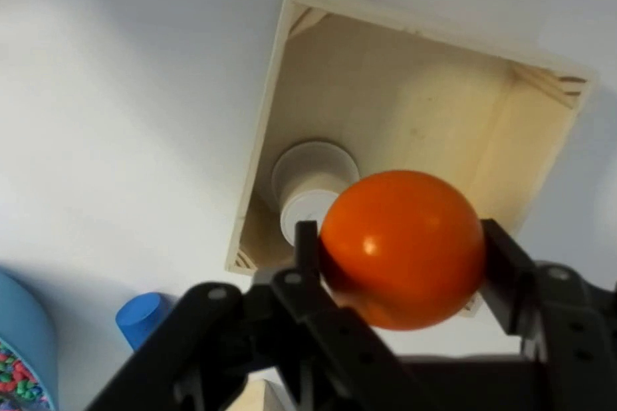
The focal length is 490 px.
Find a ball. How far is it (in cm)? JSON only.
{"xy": [403, 250], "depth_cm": 13.3}
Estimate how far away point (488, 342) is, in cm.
34.6
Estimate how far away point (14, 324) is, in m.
0.269
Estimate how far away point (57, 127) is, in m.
0.263
